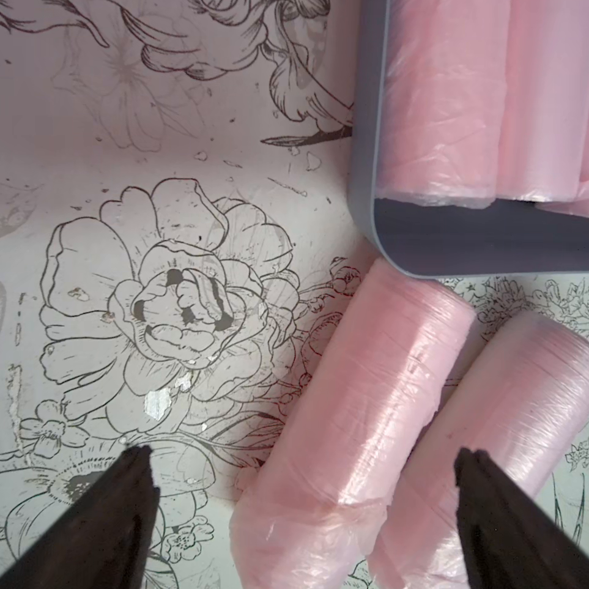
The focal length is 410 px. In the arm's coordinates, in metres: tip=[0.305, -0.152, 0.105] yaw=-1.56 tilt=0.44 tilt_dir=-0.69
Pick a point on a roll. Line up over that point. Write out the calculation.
Roll: at (309, 514)
Going straight down, the gripper lands at: (247, 330)
Gap right in the image ≈ 0.015 m
Gap up in the image ≈ -0.055 m
Image right, in the arm's axes = (cos(yaw), sin(yaw)) = (cos(-1.56), sin(-1.56)) = (0.011, -1.000)
Image up, in the arm's axes = (-sin(yaw), cos(yaw)) = (1.000, 0.011)
Move = gap right × image right + gap up × image up = 0.015 × (0.011, -1.000) + (-0.055) × (1.000, 0.011) = (-0.055, -0.016) m
New position = tip + move = (0.305, -0.152) + (-0.055, -0.016) = (0.250, -0.168) m
Length of the move = √((-0.055)² + (-0.016)²) = 0.057 m
Lined up before the move (within 0.02 m)? 0.057 ≥ 0.02, so no
